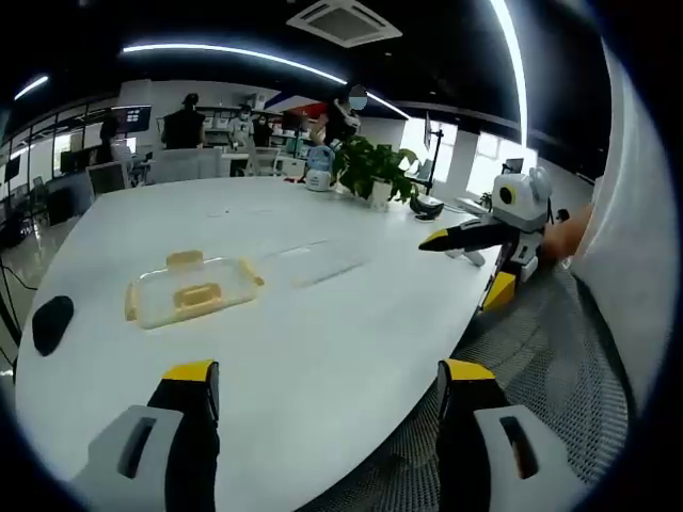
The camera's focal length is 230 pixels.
how far away is point [285, 149] from the camera in this shot
[a] 14958 millimeters [b] 6221 millimeters [c] 9647 millimeters [d] 4012 millimeters
Answer:
d
Range to point [416, 268]?
[a] 467 millimeters [b] 797 millimeters
Answer:
a
is point [453, 224] behind point [234, 121] depth-wise
[a] No [b] Yes
Answer:
a
Which is farther from the spot the photo was taken from, point [188, 328] or point [172, 196]?
[a] point [188, 328] [b] point [172, 196]
Answer:
b
